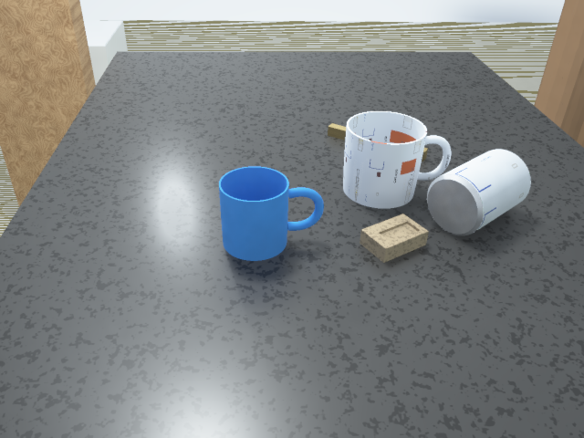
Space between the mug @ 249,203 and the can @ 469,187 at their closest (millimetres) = 130
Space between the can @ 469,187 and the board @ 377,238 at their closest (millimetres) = 32
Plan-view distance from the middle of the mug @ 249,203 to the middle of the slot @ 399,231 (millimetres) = 161
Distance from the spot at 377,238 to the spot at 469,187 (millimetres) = 114
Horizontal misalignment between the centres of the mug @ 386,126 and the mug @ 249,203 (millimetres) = 196
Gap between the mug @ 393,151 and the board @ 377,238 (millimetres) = 40
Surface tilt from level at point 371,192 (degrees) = 87
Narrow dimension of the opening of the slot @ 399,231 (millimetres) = 21
